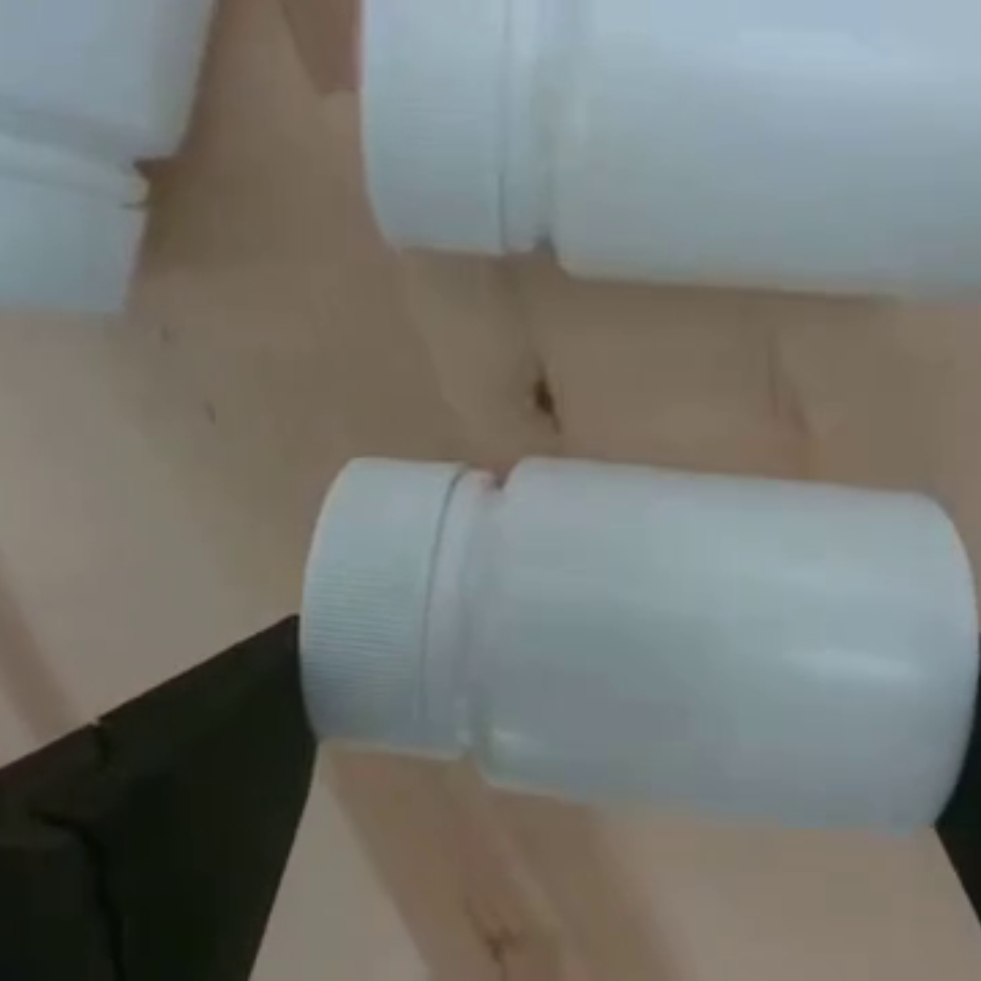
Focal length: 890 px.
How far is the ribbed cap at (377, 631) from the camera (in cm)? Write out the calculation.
Real span ≈ 3.1 cm
Endpoints: (371, 745), (387, 462)
Span in the image = √((387 − 371)² + (745 − 462)²) = 283 px
Depth = focal length × real span / span in the image = 890 × 3.1 / 283 = 9.7 cm
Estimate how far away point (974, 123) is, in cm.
8.0
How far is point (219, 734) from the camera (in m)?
0.08
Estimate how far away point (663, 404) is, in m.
0.13
